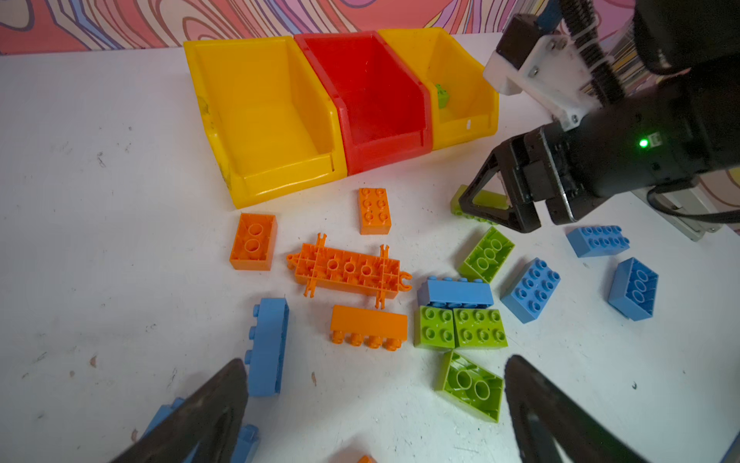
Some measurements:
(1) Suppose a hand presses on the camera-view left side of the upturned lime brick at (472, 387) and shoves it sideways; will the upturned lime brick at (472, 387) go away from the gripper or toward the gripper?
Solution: away from the gripper
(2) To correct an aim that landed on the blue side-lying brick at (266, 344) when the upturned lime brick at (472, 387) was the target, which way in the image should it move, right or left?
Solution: right
